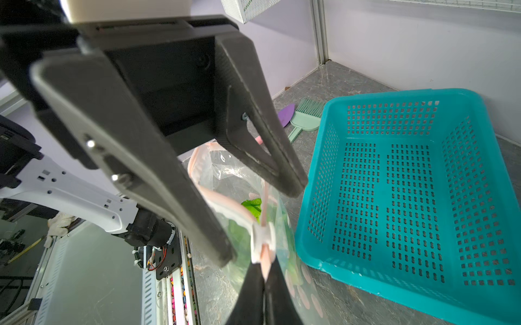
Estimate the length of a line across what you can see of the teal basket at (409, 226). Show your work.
Real span: about 35.3 cm
Edge pixels: (408, 91), (408, 306)
Apparent span = 306 - 91 = 215 px
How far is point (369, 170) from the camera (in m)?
0.421
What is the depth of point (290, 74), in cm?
72.6
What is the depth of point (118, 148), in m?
0.064
